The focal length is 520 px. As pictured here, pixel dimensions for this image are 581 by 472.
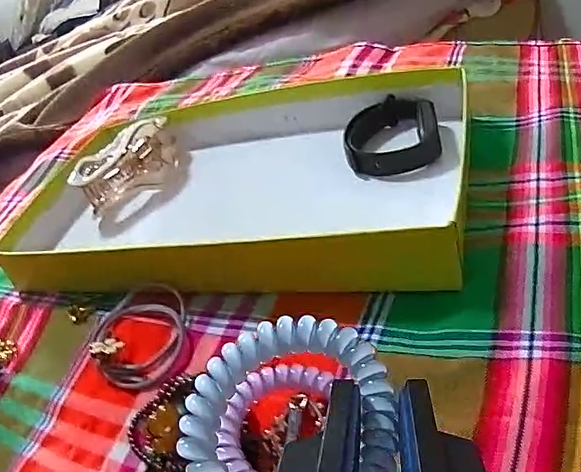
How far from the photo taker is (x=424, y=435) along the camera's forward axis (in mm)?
92

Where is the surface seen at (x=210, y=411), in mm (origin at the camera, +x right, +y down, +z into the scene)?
(-21, 43, 124)

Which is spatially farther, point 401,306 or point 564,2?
point 564,2

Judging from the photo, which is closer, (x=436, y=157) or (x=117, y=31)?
(x=436, y=157)

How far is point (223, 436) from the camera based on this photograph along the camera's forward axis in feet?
0.402

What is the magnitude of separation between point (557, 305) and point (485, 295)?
0.094 feet

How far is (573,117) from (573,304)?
0.471 ft

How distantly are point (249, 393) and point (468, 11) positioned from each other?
835 millimetres

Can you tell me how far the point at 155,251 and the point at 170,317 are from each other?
0.107ft

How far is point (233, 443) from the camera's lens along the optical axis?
0.403ft

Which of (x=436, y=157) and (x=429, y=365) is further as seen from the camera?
(x=436, y=157)

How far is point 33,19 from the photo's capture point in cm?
216.6

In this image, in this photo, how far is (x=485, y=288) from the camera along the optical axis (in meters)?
0.192

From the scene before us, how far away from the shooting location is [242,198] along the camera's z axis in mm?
297

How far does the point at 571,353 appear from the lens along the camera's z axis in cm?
15.7

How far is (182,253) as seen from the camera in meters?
0.224

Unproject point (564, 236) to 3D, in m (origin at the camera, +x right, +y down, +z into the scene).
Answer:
(0.115, -0.001, 0.196)

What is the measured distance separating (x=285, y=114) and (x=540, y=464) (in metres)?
0.265

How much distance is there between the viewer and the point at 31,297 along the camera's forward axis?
294 millimetres

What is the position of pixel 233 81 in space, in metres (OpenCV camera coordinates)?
(-0.054, -0.140, 0.454)

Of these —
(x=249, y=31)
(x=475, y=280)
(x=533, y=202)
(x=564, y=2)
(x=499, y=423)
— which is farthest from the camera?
(x=564, y=2)

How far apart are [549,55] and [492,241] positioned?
8.55 inches

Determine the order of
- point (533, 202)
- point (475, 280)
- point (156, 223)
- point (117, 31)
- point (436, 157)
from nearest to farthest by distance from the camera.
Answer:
point (475, 280) → point (533, 202) → point (436, 157) → point (156, 223) → point (117, 31)
